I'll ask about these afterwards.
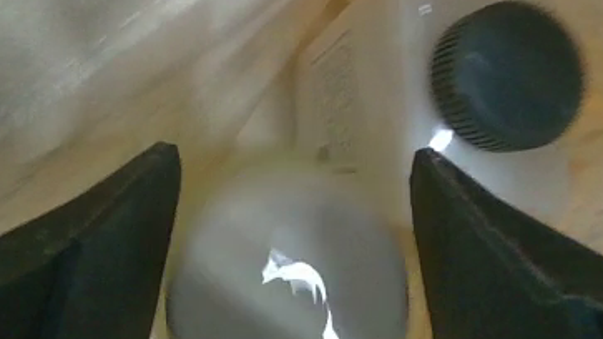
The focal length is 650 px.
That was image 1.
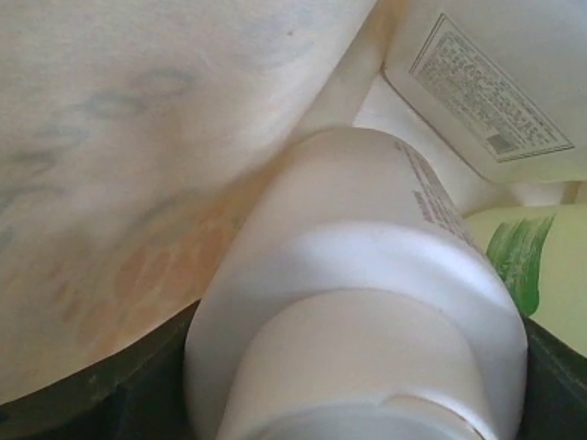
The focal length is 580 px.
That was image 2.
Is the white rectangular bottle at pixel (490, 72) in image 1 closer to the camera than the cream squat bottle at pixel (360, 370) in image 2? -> Nope.
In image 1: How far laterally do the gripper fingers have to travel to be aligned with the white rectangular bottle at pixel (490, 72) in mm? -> Right by 47 millimetres.
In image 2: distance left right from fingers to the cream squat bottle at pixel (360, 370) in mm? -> Right by 3 millimetres.
